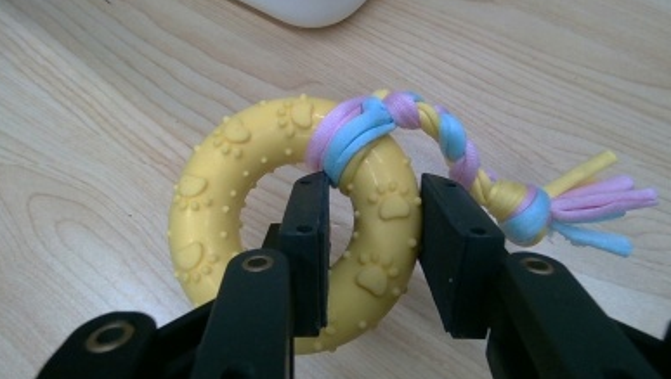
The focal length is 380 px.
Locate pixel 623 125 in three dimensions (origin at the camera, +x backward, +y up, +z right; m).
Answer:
(-0.172, 0.030, 0.135)

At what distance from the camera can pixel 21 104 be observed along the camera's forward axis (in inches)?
7.89

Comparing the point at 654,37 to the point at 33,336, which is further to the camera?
the point at 654,37

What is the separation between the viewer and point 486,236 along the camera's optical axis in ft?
0.233

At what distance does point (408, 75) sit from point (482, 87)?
1.46 inches

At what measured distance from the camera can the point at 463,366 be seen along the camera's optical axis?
142 millimetres

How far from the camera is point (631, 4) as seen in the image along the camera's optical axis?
0.196 metres

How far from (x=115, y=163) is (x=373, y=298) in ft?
0.500

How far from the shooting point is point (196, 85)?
0.196 m

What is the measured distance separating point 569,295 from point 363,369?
0.102m

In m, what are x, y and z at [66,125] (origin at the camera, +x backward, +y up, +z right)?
(-0.194, 0.033, -0.136)

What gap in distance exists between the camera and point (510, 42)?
0.193m

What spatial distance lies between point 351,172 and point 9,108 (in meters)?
0.205

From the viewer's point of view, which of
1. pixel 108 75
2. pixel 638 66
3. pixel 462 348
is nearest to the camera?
pixel 462 348

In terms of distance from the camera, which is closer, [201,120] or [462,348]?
[462,348]

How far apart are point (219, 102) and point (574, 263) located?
7.02 inches

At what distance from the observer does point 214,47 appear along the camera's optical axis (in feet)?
0.671

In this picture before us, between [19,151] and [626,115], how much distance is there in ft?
0.969

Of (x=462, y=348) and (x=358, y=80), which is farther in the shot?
(x=358, y=80)

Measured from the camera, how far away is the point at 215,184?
0.101 m

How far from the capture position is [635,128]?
0.171m

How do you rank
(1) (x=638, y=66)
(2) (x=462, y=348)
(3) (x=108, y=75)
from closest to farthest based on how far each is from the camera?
(2) (x=462, y=348), (1) (x=638, y=66), (3) (x=108, y=75)

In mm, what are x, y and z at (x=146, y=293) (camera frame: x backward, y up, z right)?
(-161, -44, -80)
